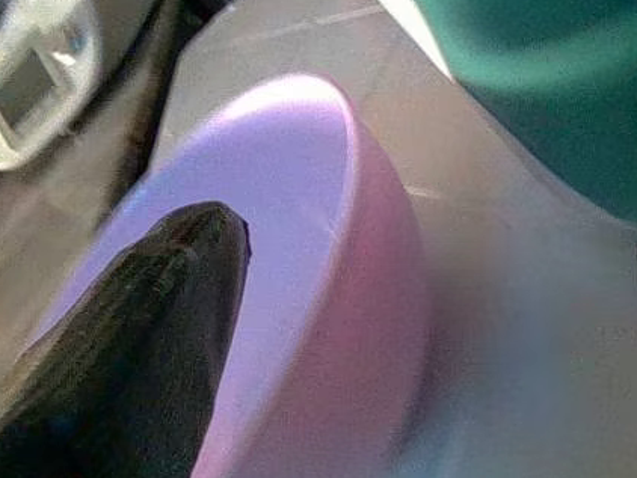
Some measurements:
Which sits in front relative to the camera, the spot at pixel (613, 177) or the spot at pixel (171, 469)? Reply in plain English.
Of the spot at pixel (613, 177) and the spot at pixel (171, 469), nearest the camera position is the spot at pixel (171, 469).
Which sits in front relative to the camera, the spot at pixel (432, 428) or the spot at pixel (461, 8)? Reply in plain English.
Of the spot at pixel (432, 428) and the spot at pixel (461, 8), nearest the camera position is the spot at pixel (461, 8).
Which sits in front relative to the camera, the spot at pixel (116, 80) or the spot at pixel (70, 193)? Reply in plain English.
Of the spot at pixel (116, 80) and the spot at pixel (70, 193), nearest the camera position is the spot at pixel (70, 193).
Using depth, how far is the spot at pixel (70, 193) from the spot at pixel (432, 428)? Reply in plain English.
Measured in 3D, the distance from the spot at pixel (70, 193) to the spot at pixel (432, 428) is 495 mm.
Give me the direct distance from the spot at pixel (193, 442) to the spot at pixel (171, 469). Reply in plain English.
In the real scene, the spot at pixel (193, 442) and the spot at pixel (171, 469) are separated by 7 mm, point to point.
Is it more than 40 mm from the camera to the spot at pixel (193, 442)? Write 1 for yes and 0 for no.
1
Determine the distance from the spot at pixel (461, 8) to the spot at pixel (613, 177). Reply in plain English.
Taking depth into account, the spot at pixel (461, 8) and the spot at pixel (613, 177) are 43 mm apart.
